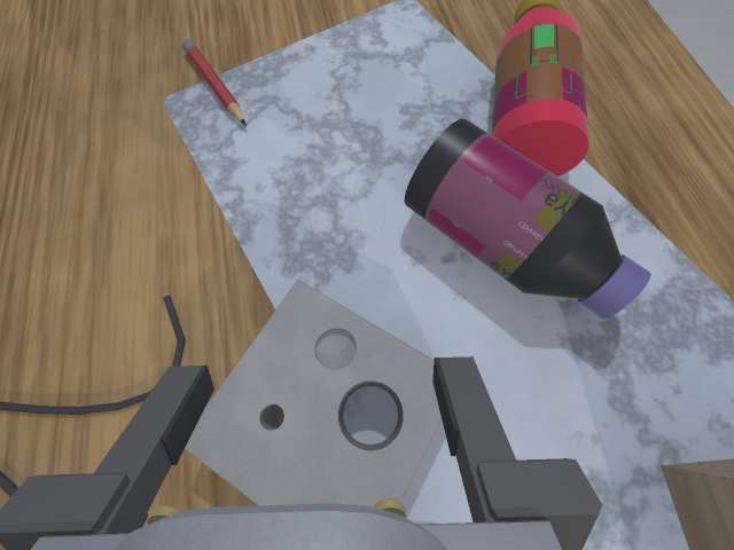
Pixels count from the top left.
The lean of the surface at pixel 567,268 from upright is 35 degrees.
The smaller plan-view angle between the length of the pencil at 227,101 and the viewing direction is 33 degrees.
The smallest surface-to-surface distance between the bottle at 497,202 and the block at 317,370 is 2 inches.
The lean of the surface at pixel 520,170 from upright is 82 degrees.
